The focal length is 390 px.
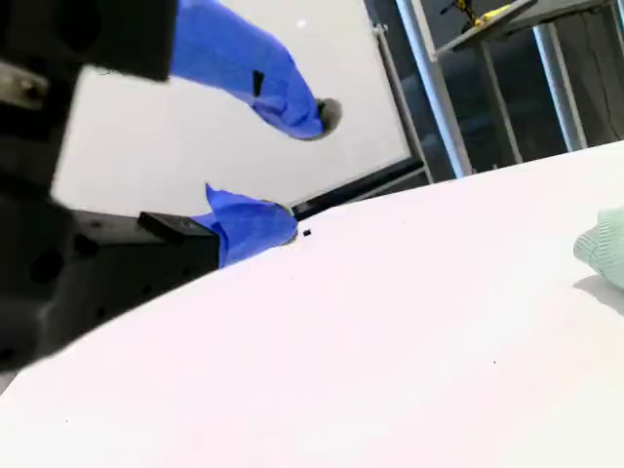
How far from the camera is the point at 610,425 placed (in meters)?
0.10

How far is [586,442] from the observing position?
0.09m

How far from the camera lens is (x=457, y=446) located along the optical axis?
0.11 metres

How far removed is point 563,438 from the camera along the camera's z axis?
97 mm

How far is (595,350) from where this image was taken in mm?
121

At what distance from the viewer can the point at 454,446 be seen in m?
0.11
